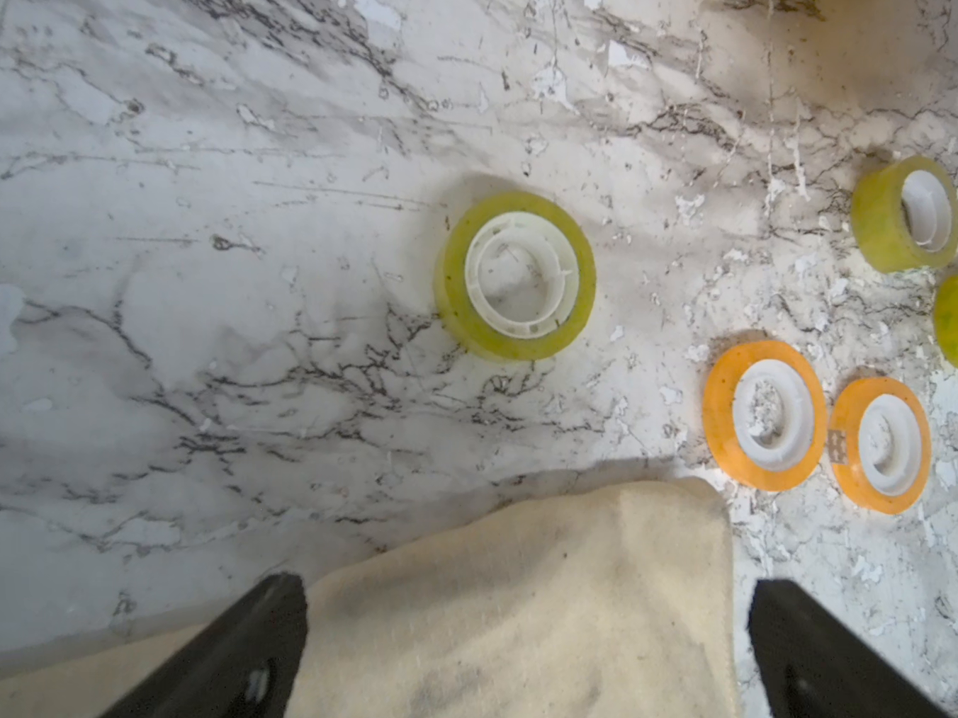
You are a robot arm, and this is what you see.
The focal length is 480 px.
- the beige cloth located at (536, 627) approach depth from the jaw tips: 1.1 inches
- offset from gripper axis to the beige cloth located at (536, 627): right 0.1 inches / down 2.0 inches
